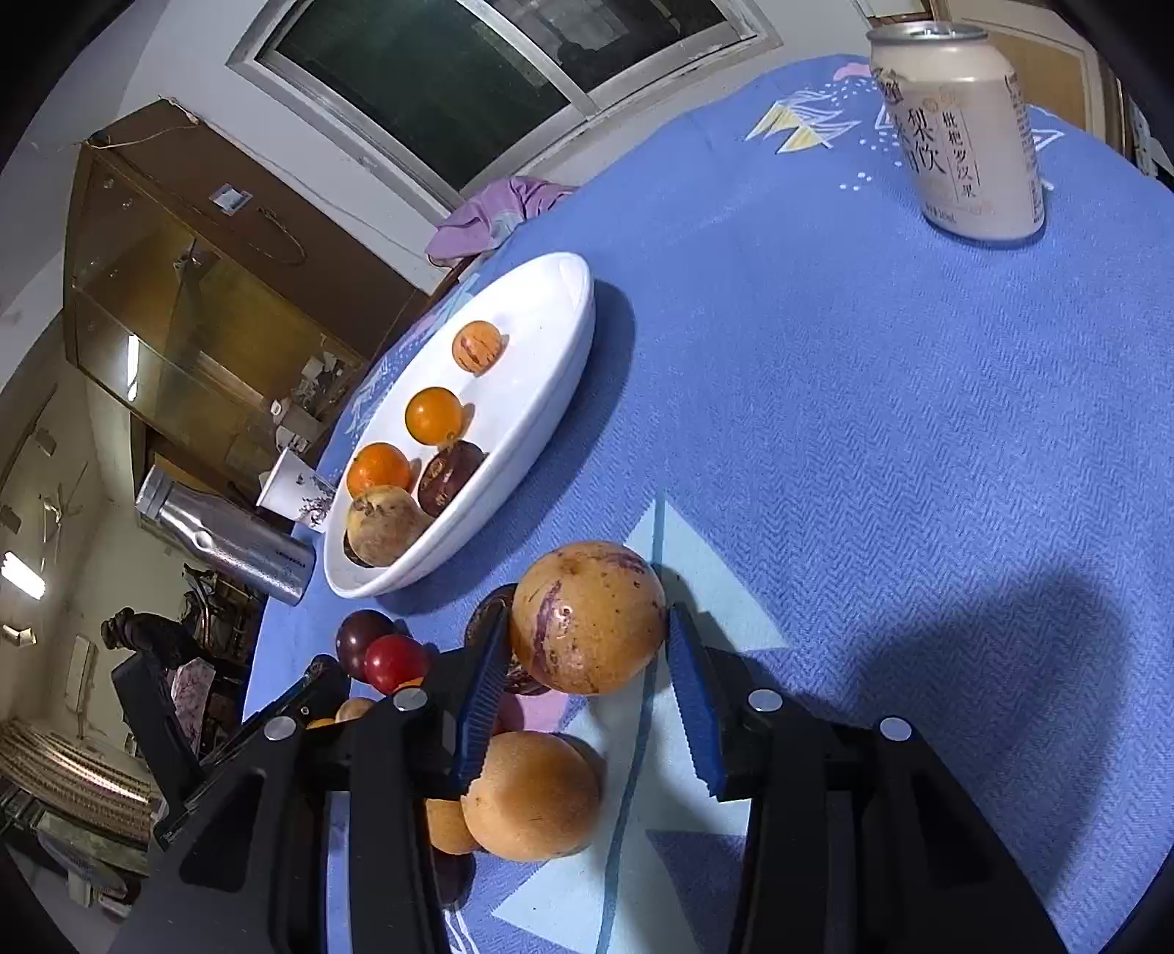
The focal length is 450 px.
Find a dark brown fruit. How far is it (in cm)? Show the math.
Pixel: (458, 461)
Edges: (420, 505), (471, 444)
Size in pixels = sqrt((471 - 420)^2 + (505 - 444)^2) = 80 px
Actual size: about 4.0 cm
Depth = focal length * actual size / size in pixels = 450 * 4.0 / 80 = 22.5 cm
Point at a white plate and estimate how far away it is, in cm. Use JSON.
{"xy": [544, 303], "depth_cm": 28.2}
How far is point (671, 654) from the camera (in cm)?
10.9
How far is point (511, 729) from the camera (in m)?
0.151
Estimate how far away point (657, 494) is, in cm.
16.2
